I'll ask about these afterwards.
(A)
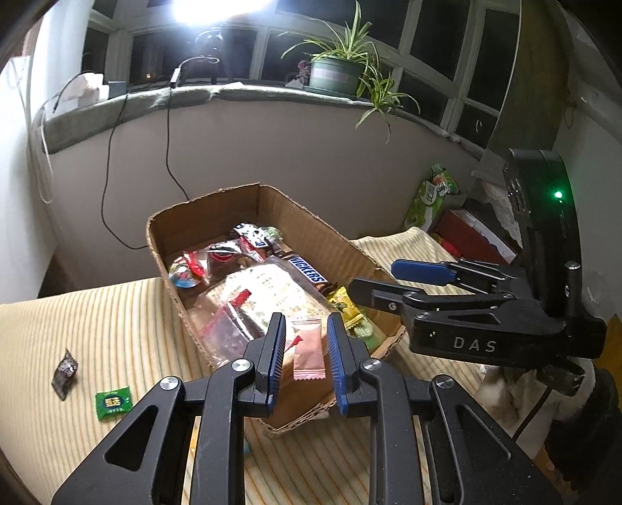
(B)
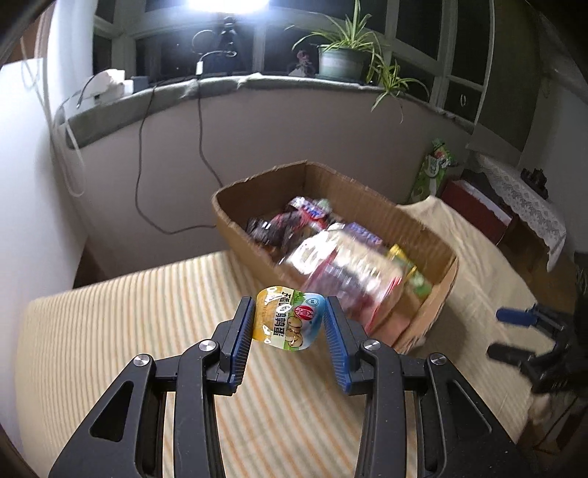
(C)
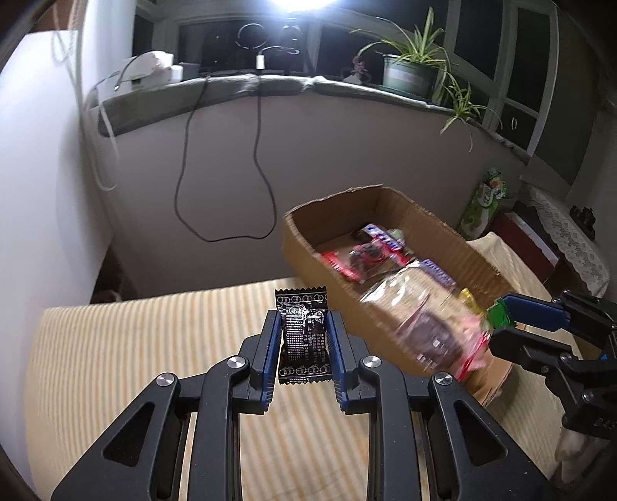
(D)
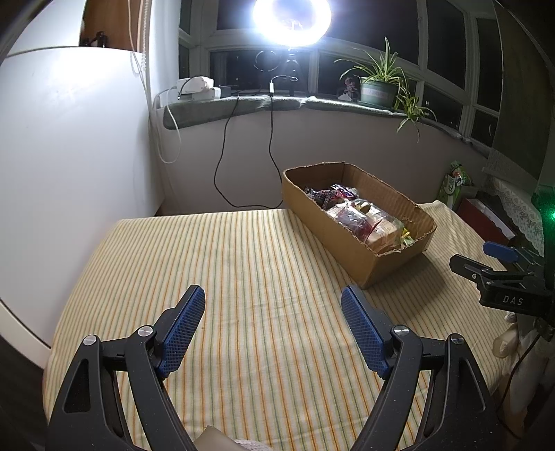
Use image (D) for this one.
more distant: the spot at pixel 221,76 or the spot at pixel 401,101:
The spot at pixel 221,76.
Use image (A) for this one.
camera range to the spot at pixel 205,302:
206 mm.
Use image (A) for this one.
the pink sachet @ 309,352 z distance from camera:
158 mm.
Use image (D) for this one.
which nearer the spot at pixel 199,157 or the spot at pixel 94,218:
The spot at pixel 94,218.
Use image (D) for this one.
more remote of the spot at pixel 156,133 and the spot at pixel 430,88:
The spot at pixel 430,88.
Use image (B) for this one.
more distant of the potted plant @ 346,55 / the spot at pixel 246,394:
The potted plant @ 346,55.
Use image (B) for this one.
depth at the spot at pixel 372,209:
281 mm.
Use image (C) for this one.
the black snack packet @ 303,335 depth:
113 mm.
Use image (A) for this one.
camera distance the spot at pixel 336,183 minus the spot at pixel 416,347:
546 mm.
